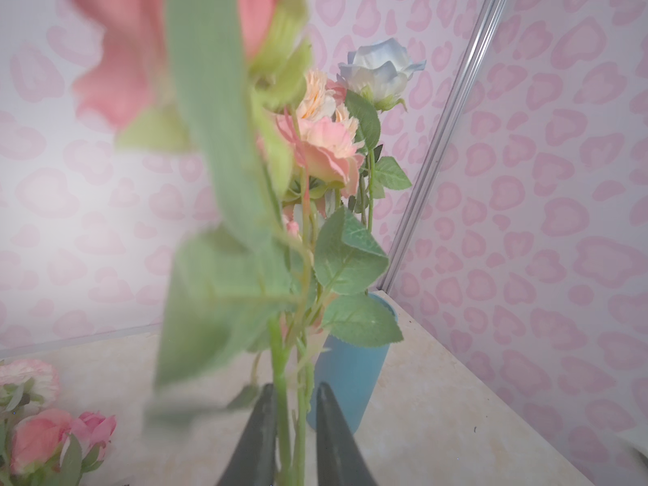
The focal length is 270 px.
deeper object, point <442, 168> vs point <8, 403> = point <442, 168>
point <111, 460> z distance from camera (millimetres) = 323
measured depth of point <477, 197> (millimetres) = 698
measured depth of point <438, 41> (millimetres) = 620
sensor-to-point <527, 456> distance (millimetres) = 517
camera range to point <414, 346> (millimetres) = 680
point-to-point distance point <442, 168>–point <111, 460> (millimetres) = 857
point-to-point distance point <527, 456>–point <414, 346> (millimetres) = 243
